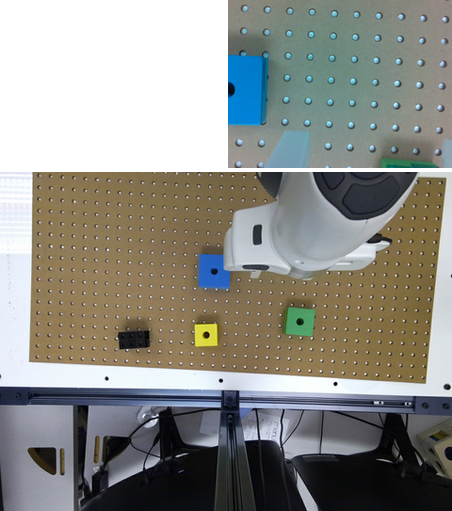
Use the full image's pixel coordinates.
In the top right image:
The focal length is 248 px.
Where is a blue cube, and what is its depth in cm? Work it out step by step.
Location: (228, 89)
Edges: (228, 123), (231, 55)
Apparent size = sqrt((231 - 228)^2 + (123 - 55)^2) = 68 px
True size: about 6.9 cm
Depth = focal length * true size / apparent size = 248 * 6.9 / 68 = 25.2 cm
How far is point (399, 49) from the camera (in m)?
0.28
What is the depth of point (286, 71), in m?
0.28
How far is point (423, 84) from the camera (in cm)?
28.6
